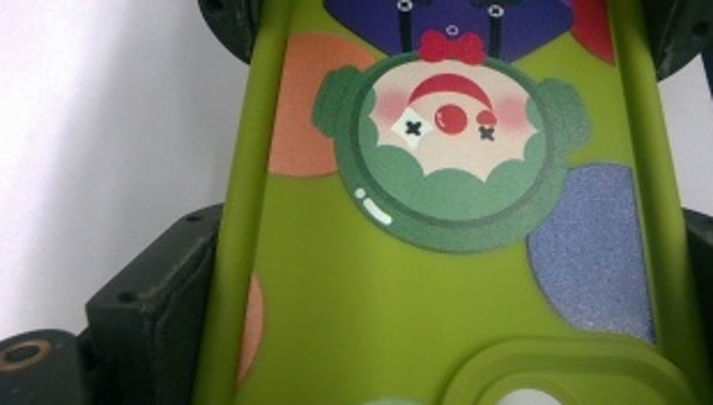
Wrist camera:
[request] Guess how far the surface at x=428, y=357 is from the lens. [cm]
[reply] Somewhere near 6.8 centimeters.
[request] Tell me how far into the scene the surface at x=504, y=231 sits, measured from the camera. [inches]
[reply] Approximately 2.9 inches.
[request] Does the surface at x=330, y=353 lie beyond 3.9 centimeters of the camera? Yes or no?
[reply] Yes.
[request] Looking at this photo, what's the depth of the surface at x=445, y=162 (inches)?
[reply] The camera is 3.1 inches from the surface at x=445, y=162.
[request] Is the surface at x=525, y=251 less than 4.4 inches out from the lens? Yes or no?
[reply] Yes.
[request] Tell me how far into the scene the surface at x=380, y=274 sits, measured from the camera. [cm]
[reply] Approximately 7.3 centimeters.
